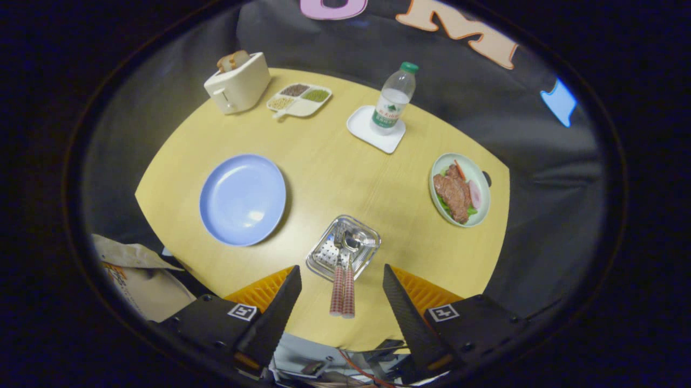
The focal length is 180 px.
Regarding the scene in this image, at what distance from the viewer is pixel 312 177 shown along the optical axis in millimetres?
370

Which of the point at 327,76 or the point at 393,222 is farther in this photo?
the point at 327,76

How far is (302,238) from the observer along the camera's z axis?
1.096 ft

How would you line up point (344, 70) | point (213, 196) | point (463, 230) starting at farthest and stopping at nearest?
point (344, 70), point (463, 230), point (213, 196)

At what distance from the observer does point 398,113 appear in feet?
1.036

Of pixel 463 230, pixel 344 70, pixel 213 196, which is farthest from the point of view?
pixel 344 70

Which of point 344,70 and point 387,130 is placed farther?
point 344,70

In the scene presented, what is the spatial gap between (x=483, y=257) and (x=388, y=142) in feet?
1.421

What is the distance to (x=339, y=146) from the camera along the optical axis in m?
0.393

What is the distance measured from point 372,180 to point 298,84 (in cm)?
42.7

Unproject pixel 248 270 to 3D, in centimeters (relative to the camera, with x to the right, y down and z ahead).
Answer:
(-21.1, 16.7, 30.1)

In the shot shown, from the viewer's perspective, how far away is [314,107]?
0.399 m

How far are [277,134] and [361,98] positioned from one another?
0.894 feet

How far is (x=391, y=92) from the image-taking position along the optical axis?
0.267 meters

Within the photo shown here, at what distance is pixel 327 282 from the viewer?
31.6 centimetres

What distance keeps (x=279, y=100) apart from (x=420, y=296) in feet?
1.838

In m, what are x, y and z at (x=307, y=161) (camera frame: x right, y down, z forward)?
(-0.090, -0.101, 0.378)

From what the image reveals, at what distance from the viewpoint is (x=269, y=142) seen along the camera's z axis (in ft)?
1.256

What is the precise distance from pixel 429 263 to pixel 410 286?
0.288 metres

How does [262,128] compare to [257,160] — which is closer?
[257,160]

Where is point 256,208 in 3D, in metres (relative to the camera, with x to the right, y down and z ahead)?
(-0.190, 0.017, 0.333)

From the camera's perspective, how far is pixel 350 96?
0.438 meters

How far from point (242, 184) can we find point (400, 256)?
38.5cm
